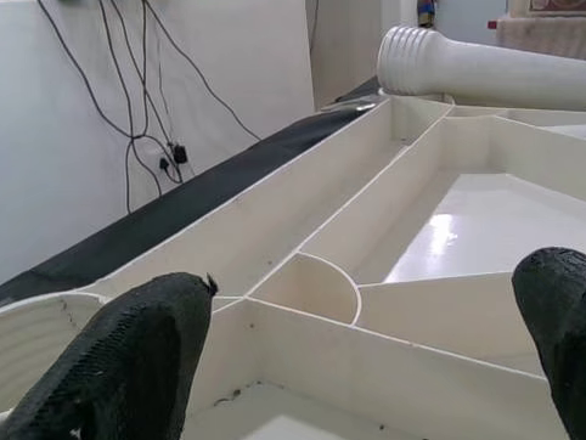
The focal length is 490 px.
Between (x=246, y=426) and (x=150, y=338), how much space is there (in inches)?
3.88

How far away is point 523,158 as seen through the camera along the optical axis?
0.267m

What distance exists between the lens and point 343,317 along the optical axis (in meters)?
0.175

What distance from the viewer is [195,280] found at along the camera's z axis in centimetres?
9.8

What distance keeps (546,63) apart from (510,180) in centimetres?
9.2

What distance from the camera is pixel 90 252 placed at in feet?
0.885

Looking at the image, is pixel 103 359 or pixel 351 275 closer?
pixel 103 359

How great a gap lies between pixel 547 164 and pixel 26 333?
0.842 feet

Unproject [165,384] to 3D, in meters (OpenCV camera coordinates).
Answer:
(-0.020, 0.027, 0.079)

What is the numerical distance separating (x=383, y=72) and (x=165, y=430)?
12.64 inches

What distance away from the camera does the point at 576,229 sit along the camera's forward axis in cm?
22.1

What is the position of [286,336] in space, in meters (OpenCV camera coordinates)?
(-0.002, 0.040, 0.165)

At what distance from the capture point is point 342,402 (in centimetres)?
15.8

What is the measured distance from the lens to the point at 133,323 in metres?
0.075

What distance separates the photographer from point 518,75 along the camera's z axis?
12.01 inches

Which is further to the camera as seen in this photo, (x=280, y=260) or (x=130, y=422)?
(x=280, y=260)

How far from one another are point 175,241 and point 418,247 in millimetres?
108

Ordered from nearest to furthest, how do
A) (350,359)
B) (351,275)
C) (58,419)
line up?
(58,419)
(350,359)
(351,275)

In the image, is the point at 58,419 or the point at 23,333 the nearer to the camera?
the point at 58,419

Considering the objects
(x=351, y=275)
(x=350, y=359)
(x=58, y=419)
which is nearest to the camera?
(x=58, y=419)

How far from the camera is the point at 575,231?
0.717ft

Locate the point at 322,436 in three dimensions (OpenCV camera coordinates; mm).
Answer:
(9, 68, 150)

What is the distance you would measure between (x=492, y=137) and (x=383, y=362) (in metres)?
0.190
